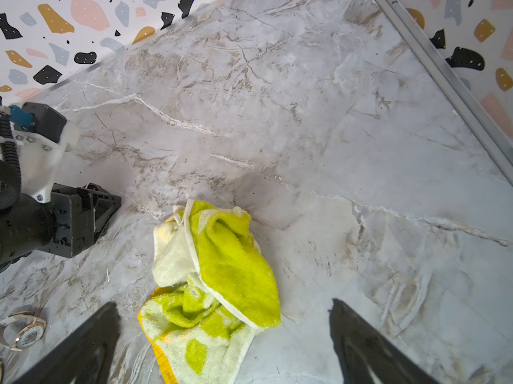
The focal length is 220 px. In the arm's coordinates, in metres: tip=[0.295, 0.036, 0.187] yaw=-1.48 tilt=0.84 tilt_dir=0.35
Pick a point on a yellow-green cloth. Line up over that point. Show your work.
Yellow-green cloth: at (221, 252)
Where the gripper would land: (263, 290)
Gap right in the image ≈ -0.038 m
Gap up in the image ≈ 0.034 m
Image right, in the arm's axes = (cos(yaw), sin(yaw)) = (cos(-1.48), sin(-1.48)) = (0.091, -0.996)
Image up, in the arm's axes = (-sin(yaw), cos(yaw)) = (0.996, 0.091)
Move = gap right × image right + gap up × image up = -0.038 × (0.091, -0.996) + 0.034 × (0.996, 0.091) = (0.030, 0.041) m
New position = tip + move = (0.295, 0.036) + (0.030, 0.041) = (0.325, 0.077) m
Length of the move = √(0.030² + 0.041²) = 0.051 m
Lined up to begin with (within 0.02 m)? 0.051 ≥ 0.02, so no
